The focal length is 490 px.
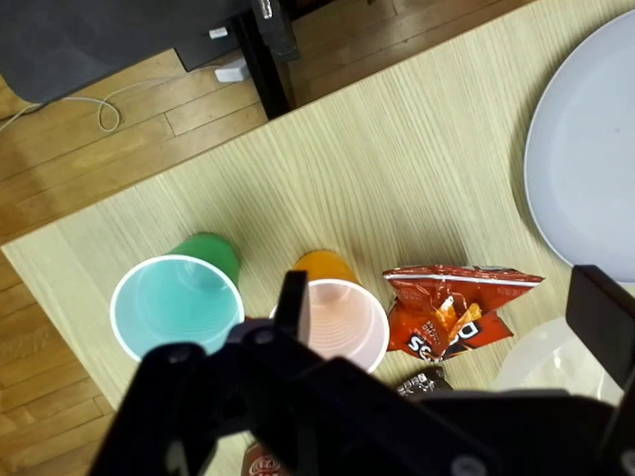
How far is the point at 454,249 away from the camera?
47.4cm

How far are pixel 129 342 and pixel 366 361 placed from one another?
174 mm

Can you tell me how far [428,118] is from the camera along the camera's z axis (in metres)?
0.438

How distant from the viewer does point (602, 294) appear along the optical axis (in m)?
0.134

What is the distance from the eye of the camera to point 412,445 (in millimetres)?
73

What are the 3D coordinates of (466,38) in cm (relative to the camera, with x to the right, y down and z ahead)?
(13.1, -17.6, 42.0)

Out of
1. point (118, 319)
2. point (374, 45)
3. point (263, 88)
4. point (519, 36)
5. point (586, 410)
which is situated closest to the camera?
point (586, 410)

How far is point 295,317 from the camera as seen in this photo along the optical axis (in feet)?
0.422

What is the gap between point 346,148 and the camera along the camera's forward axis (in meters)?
0.444

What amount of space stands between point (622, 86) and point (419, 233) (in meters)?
0.230

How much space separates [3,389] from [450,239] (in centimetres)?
150.4

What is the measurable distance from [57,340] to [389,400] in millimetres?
1558

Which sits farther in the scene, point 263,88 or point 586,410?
point 263,88

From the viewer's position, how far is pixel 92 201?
1311 millimetres

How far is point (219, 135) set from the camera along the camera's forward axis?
4.133ft

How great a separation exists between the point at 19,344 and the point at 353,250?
4.357 ft

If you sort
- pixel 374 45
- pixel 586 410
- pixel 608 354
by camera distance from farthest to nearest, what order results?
1. pixel 374 45
2. pixel 608 354
3. pixel 586 410

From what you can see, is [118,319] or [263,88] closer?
[118,319]

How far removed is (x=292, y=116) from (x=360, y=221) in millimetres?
116

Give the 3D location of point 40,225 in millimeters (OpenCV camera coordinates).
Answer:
(-728, -32, 1326)

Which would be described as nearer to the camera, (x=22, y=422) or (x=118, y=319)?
(x=118, y=319)

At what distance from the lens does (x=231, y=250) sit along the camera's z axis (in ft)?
1.476

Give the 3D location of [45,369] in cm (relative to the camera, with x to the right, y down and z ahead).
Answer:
(-78.1, 38.0, 145.4)
